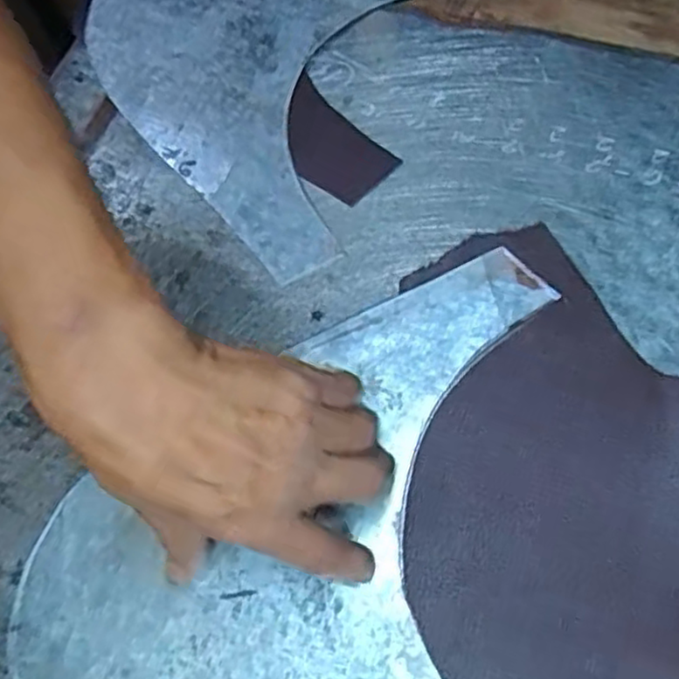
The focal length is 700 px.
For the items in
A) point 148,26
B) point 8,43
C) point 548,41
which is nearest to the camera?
point 8,43

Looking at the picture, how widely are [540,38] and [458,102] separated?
7.4 cm

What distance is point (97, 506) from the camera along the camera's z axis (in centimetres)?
38.6

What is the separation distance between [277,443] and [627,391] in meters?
0.194

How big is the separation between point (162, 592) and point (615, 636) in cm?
21.8

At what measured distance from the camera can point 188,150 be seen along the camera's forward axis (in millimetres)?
465

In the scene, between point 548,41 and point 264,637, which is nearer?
point 264,637

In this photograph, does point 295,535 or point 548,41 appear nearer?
point 295,535

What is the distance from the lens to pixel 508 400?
37.4 cm

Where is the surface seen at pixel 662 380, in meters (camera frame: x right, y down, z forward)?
(0.172, 0.022, 0.361)

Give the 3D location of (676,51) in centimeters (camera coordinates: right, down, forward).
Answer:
(22.9, -19.5, 44.1)

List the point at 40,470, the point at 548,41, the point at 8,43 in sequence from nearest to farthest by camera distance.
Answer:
the point at 8,43, the point at 40,470, the point at 548,41

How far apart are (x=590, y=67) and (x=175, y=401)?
35.3 centimetres

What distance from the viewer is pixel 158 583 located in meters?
0.367

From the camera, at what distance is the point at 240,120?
1.528 feet

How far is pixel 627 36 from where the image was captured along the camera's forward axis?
1.489 ft

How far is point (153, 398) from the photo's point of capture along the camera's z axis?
26.2 cm

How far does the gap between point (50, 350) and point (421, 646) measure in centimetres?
21.3

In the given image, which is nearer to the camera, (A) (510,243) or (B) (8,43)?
(B) (8,43)

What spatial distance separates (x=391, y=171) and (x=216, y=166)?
0.114 m

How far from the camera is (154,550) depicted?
0.373 m

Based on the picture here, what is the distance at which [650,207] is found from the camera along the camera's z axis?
405 mm

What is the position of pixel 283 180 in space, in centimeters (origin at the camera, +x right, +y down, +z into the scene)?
(-3.5, -10.2, 44.7)
